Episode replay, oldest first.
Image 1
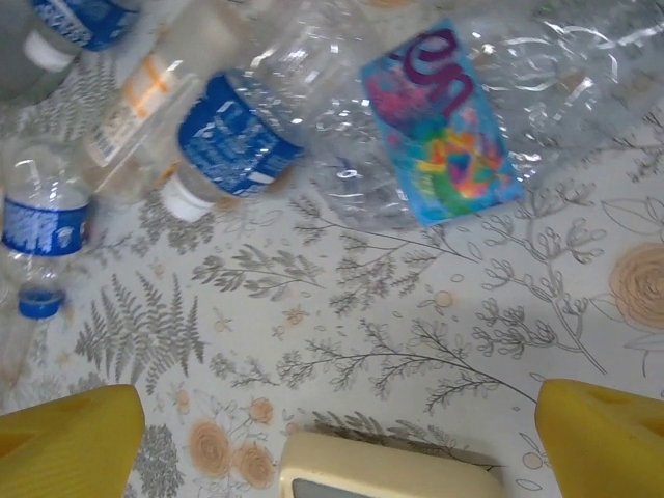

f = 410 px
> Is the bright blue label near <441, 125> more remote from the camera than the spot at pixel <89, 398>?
yep
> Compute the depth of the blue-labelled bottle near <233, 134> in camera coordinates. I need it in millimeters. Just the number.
216
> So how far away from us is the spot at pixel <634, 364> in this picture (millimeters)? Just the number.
182
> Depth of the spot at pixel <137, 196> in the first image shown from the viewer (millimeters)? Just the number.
307
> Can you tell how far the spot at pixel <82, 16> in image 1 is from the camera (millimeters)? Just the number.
300
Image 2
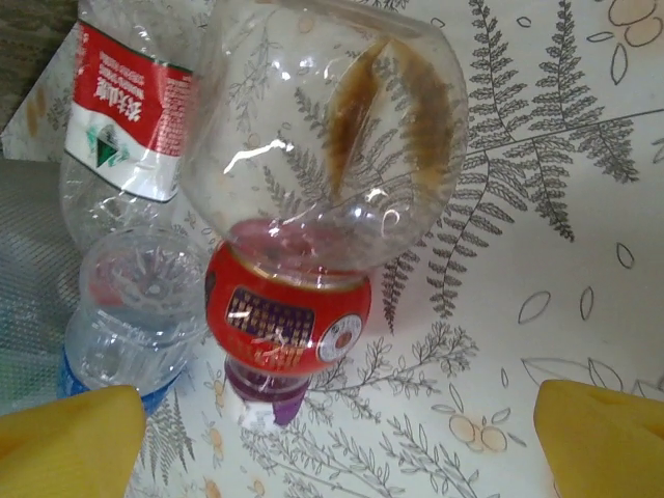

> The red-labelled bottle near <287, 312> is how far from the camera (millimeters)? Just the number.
113
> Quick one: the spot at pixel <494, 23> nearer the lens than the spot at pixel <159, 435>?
yep
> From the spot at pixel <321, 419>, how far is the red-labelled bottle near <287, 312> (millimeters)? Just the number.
90
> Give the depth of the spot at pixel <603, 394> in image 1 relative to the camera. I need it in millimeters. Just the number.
82
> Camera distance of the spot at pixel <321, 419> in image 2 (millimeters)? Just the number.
181
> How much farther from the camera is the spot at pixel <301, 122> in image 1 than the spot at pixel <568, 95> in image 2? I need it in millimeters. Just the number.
119
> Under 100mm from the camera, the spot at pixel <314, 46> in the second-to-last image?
nope
